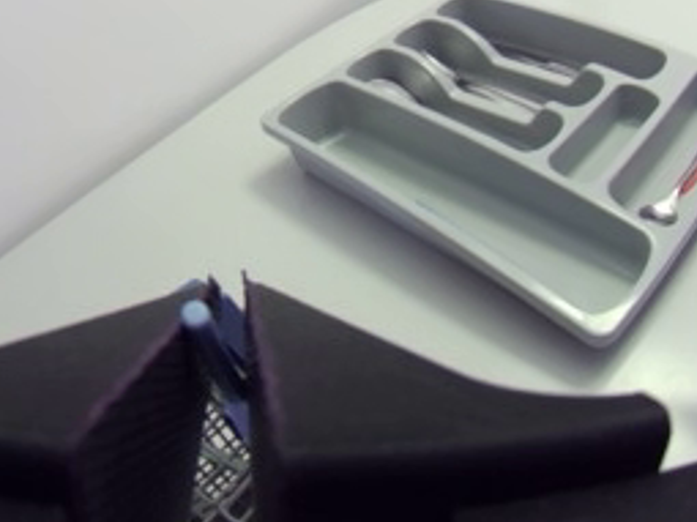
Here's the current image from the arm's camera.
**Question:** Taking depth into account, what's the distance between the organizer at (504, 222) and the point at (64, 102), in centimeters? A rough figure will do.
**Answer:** around 46 cm

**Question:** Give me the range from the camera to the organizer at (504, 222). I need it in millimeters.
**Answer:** around 455 mm

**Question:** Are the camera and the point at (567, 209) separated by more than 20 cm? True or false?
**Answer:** true

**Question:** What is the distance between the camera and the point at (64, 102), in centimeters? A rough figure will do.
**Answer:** around 60 cm

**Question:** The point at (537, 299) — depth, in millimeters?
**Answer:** around 360 mm

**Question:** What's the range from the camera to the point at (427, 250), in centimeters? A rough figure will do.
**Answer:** around 46 cm

